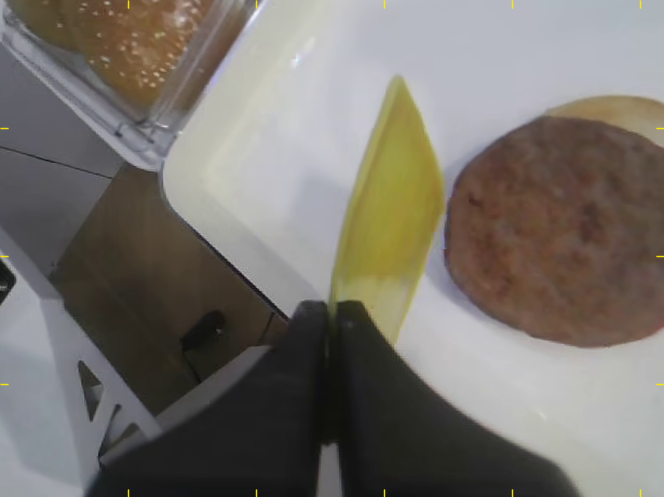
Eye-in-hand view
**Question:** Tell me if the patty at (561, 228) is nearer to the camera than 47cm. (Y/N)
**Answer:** Y

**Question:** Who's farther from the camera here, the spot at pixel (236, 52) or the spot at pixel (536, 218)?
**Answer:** spot at pixel (236, 52)

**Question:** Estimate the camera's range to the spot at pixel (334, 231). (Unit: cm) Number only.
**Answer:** 27.6

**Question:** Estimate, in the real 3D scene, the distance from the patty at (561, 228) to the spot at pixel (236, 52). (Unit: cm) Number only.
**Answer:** 18.5

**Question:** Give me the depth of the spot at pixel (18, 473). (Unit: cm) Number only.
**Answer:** 52.8

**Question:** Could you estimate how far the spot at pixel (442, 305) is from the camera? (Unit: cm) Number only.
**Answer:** 25.4

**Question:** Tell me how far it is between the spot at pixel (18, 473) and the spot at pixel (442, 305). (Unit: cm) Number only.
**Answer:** 49.3

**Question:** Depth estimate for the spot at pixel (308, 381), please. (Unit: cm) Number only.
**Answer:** 8.2

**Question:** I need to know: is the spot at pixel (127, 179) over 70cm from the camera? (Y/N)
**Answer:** Y

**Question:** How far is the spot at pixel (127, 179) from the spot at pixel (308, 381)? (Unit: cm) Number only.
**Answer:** 139.7

